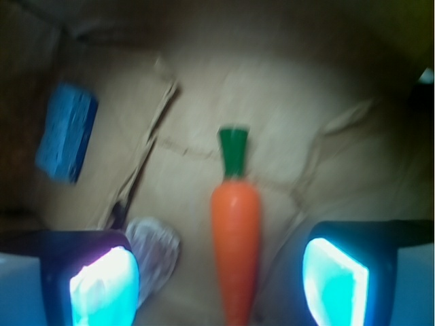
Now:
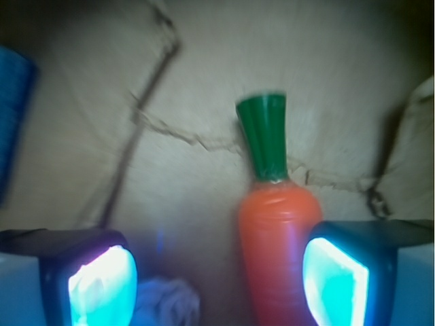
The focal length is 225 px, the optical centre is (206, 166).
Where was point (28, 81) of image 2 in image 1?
[91, 110]
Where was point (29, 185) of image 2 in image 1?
[89, 172]
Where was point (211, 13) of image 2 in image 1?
[202, 68]
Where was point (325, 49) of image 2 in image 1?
[276, 93]
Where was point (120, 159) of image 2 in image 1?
[142, 161]
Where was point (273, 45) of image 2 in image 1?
[240, 90]
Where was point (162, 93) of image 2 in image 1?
[169, 121]
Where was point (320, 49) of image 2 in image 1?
[272, 93]
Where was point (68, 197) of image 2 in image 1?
[111, 181]
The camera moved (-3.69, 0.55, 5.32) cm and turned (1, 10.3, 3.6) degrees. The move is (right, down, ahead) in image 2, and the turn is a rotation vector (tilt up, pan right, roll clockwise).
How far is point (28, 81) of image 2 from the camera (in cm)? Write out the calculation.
Match in image 1: (91, 110)
Lens distortion: too large to triangulate
Depth ≈ 9.4 cm
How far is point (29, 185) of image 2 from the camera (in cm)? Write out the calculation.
Match in image 1: (89, 172)
Lens distortion: too large to triangulate
Depth ≈ 9.5 cm
